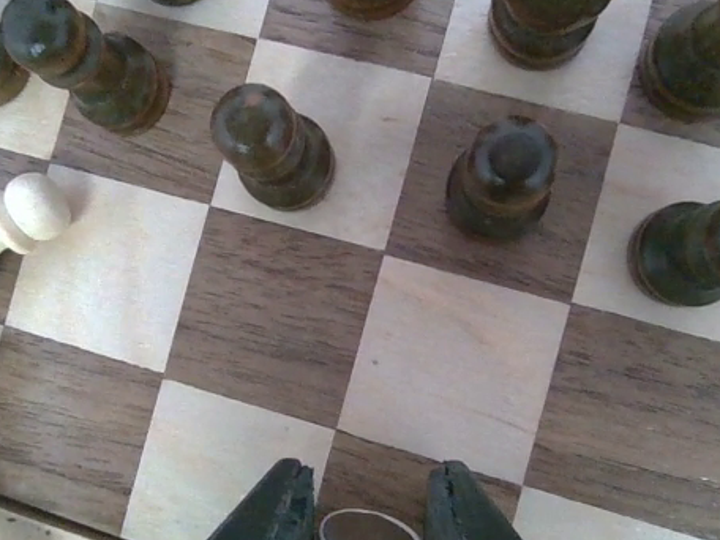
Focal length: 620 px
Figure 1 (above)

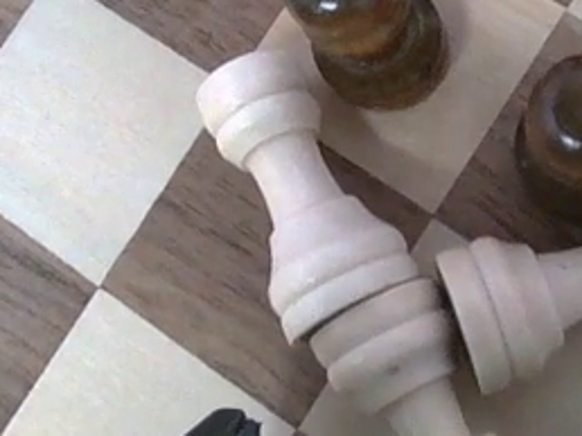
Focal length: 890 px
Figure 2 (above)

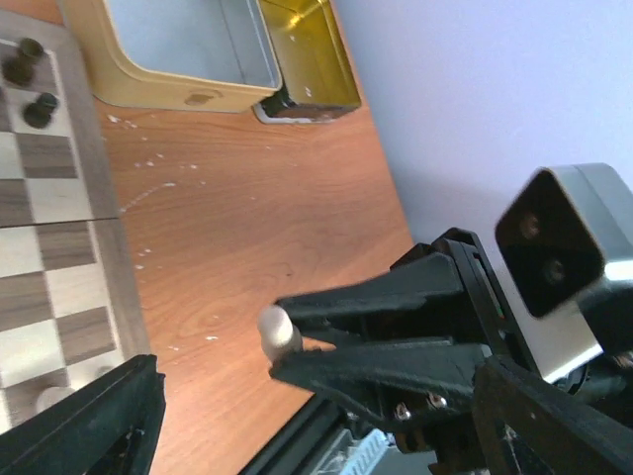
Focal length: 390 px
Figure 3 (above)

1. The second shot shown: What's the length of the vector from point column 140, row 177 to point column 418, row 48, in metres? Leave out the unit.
0.040
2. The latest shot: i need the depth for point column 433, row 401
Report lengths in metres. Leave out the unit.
0.149
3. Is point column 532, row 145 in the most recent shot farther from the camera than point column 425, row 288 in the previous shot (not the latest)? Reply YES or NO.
YES
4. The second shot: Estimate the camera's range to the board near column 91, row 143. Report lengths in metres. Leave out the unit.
0.118
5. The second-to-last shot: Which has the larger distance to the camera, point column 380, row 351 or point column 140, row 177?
point column 140, row 177
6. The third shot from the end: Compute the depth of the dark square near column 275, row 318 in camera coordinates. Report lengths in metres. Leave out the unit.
0.102
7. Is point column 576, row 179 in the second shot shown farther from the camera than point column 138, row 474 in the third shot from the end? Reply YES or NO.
NO
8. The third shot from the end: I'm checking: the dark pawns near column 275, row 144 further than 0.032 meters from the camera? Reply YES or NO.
YES
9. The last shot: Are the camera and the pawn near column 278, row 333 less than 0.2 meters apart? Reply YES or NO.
YES
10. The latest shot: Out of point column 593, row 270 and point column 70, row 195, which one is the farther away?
point column 70, row 195
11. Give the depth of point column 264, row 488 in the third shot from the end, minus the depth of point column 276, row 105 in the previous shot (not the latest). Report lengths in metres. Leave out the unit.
-0.022
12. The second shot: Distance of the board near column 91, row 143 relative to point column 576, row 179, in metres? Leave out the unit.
0.064
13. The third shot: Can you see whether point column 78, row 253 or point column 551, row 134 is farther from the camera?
point column 551, row 134
